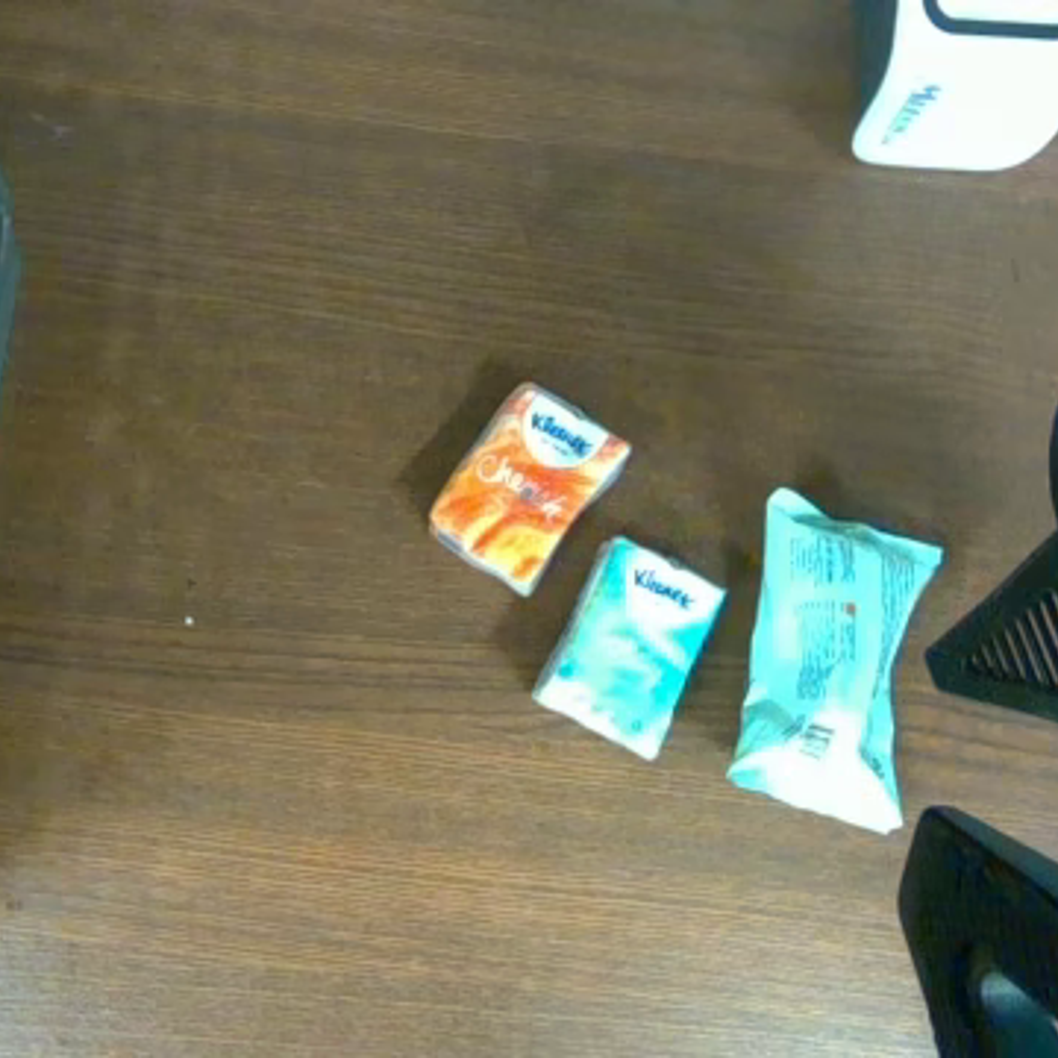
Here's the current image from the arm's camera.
Input: How much is the width of the orange Kleenex tissue pack seen at 539,468 (centimetres)?
Output: 5.0
Input: What's the end-to-end length of the orange Kleenex tissue pack seen at 539,468 (centimetres)?
Output: 7.9
Input: What's the depth of the orange Kleenex tissue pack seen at 539,468 in this frame (centimetres)?
Output: 39.8
